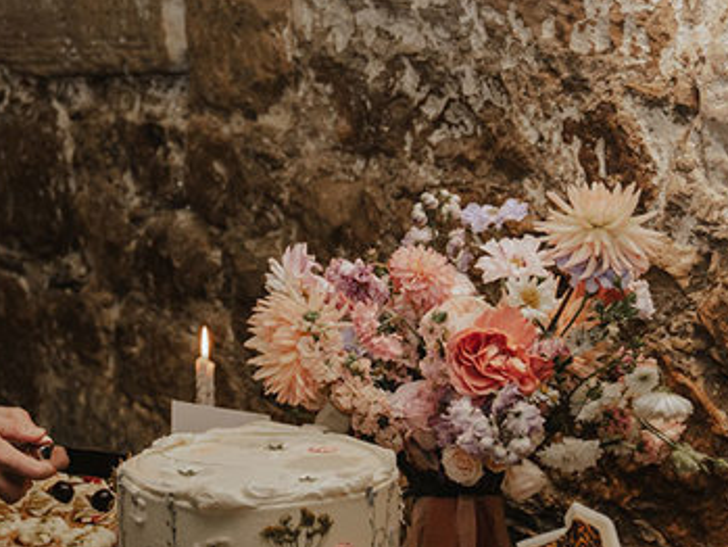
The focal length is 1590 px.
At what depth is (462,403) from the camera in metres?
1.92

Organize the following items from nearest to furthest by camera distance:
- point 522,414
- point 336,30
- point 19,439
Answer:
point 522,414 → point 19,439 → point 336,30

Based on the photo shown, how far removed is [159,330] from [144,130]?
0.43m

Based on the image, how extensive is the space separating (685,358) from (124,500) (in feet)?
2.54

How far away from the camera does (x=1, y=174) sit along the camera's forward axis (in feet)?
12.8

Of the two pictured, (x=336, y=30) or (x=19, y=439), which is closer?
(x=19, y=439)

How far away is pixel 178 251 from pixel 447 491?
4.17ft

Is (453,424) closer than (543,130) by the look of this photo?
Yes

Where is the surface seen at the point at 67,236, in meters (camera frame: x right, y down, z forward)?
(-0.69, -0.09, 3.66)

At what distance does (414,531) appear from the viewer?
2.13 meters

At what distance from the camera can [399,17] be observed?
2620mm

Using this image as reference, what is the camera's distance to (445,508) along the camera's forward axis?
2.12 metres

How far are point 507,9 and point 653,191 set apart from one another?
39 cm

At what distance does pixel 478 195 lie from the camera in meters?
2.49

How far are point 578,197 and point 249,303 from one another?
3.90 feet

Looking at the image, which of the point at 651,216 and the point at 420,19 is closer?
the point at 651,216

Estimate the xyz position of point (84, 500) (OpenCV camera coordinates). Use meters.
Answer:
(-0.46, 0.38, 2.61)

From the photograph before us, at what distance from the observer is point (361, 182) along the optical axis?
2736 millimetres

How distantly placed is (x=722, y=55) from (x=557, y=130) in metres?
0.32

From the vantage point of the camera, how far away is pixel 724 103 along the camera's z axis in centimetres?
207

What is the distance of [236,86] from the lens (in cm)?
302

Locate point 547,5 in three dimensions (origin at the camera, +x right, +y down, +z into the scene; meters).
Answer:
(0.26, -0.39, 2.34)

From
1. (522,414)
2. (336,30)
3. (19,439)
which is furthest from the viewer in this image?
(336,30)
